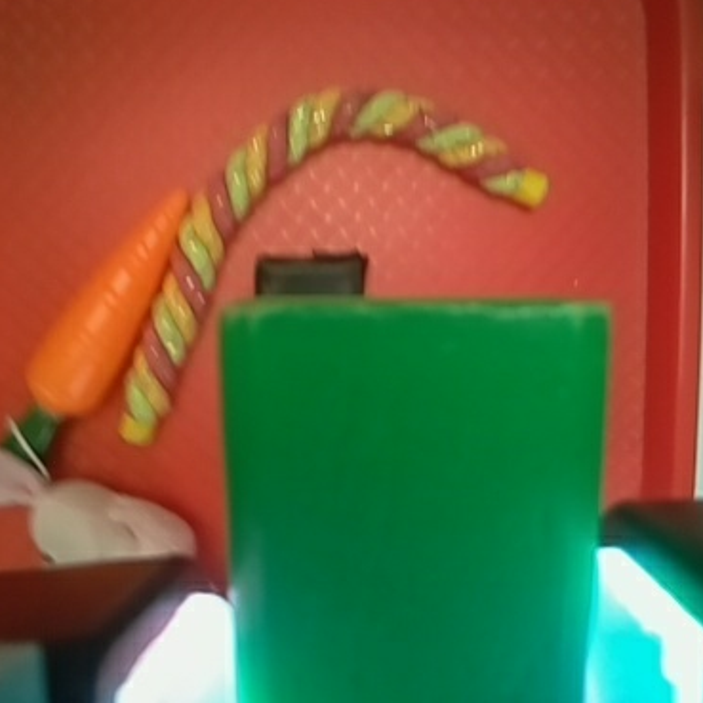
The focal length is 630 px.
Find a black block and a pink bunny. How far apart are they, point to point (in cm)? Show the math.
Black block: pixel (309, 275), depth ≈ 22.4 cm
Pink bunny: pixel (98, 517), depth ≈ 22.8 cm
Offset across the image ≈ 11.8 cm
Depth offset = 22.8 - 22.4 = 0.4 cm
Distance = √(offset across the image² + depth offset²) = √(11.8² + 0.4²) = 11.8 cm
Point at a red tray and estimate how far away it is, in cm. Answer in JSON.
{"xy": [677, 197], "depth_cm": 24.3}
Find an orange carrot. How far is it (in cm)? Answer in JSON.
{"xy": [105, 319], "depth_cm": 22.2}
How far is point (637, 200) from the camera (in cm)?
25.5
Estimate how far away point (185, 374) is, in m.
0.247
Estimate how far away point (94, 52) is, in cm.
22.2
